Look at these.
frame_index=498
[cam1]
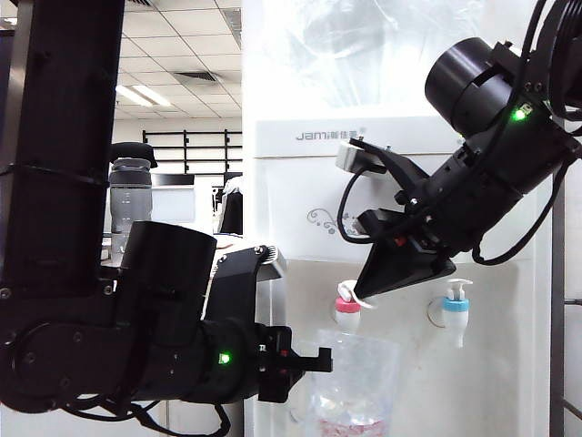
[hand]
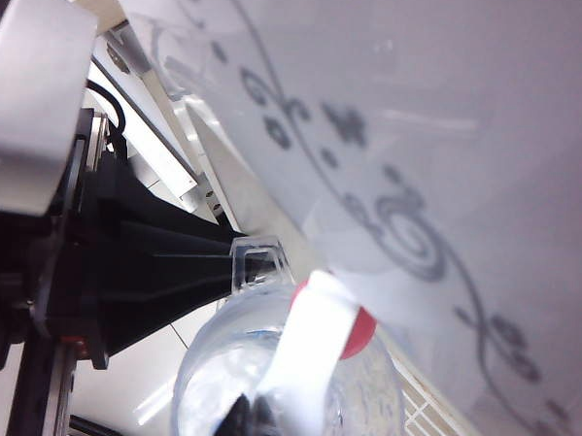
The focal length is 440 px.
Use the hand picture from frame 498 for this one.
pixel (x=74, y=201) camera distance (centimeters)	16
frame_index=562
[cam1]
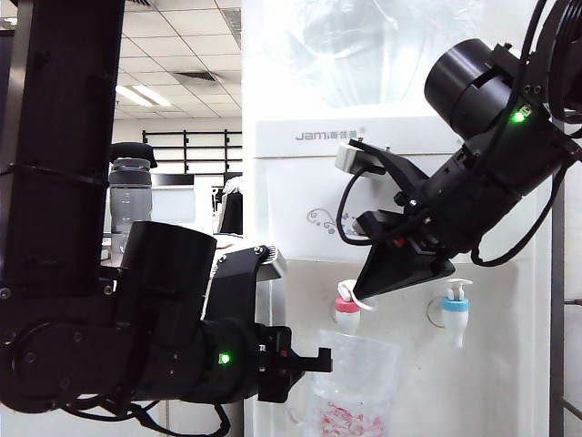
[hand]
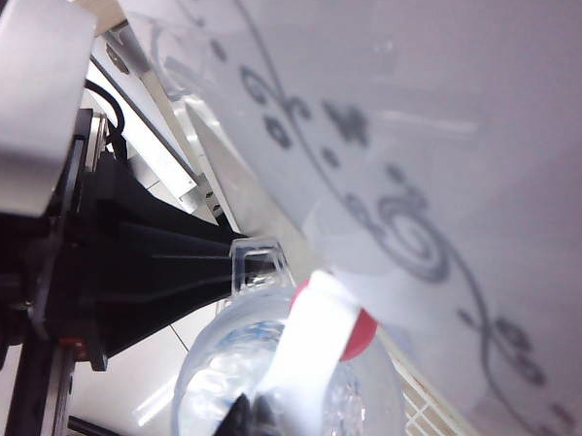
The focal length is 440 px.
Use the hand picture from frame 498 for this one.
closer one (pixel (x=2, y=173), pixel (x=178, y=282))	pixel (x=2, y=173)
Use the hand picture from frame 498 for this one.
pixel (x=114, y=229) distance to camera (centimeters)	18
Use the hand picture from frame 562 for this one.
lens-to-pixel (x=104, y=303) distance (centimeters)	16
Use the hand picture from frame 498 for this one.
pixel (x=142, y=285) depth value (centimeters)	17
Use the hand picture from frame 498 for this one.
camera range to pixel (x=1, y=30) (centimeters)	9
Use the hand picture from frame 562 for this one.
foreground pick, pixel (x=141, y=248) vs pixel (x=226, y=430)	pixel (x=226, y=430)
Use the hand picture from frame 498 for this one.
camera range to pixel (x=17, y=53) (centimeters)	10
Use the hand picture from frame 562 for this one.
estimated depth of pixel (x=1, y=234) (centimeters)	14
